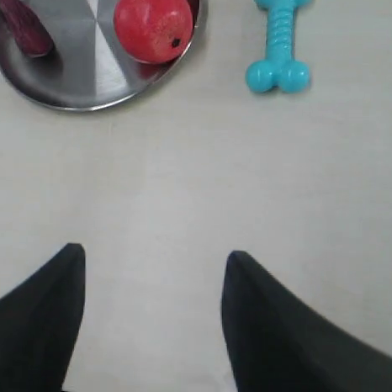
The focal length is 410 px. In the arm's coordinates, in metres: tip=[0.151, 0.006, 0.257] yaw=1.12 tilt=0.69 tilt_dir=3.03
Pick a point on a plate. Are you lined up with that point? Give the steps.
Plate: pixel (81, 81)
Spot straight below the gripper: (219, 294)
Gap right in the picture: about -0.151 m
Gap up in the picture: about 0.234 m
Picture right, in the arm's axes = (cos(yaw), sin(yaw)) = (cos(1.12), sin(1.12)) = (0.436, 0.900)
Picture up, in the arm's axes = (-sin(yaw), cos(yaw)) = (-0.900, 0.436)
Move = gap right * picture right + gap up * picture up = -0.151 * (0.436, 0.900) + 0.234 * (-0.900, 0.436) = (-0.276, -0.034) m
New position = tip + move = (0.151, 0.006) + (-0.276, -0.034) = (-0.125, -0.028) m
Distance to move = sqrt((-0.276)^2 + (-0.034)^2) = 0.278 m
Lined up (within 0.02 m)? 0.278 >= 0.02, so no
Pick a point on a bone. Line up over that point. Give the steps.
Bone: pixel (281, 38)
Spot straight below the gripper: (219, 294)
Gap right in the picture: about 0.069 m
Gap up in the picture: about 0.247 m
Picture right, in the arm's axes = (cos(yaw), sin(yaw)) = (cos(1.12), sin(1.12)) = (0.436, 0.900)
Picture up, in the arm's axes = (-sin(yaw), cos(yaw)) = (-0.900, 0.436)
Move = gap right * picture right + gap up * picture up = 0.069 * (0.436, 0.900) + 0.247 * (-0.900, 0.436) = (-0.192, 0.170) m
New position = tip + move = (0.151, 0.006) + (-0.192, 0.170) = (-0.041, 0.176) m
Distance to move = sqrt((-0.192)^2 + 0.170^2) = 0.256 m
Lined up before the move (within 0.02 m)? 0.256 >= 0.02, so no
